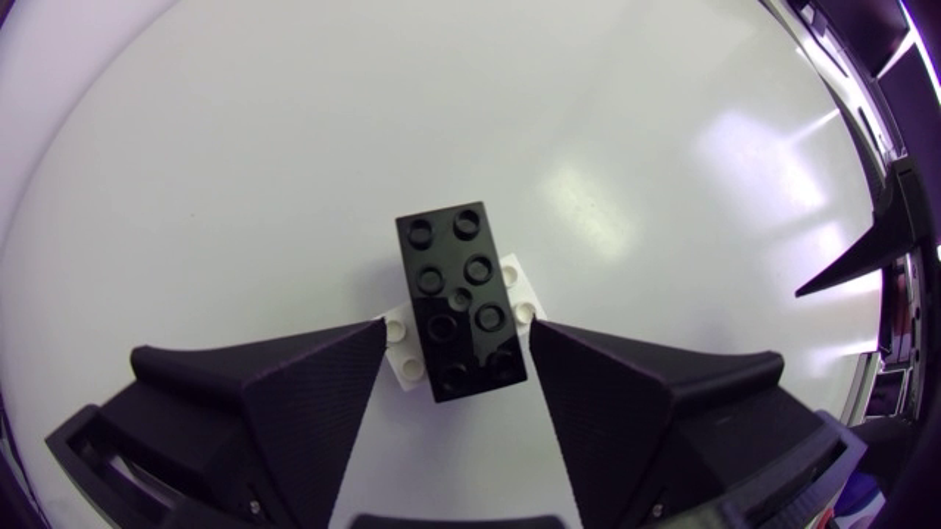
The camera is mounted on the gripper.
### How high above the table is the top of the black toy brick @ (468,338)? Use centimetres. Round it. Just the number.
3

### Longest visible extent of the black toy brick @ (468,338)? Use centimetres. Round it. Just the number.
7

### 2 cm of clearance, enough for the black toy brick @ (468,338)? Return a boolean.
false

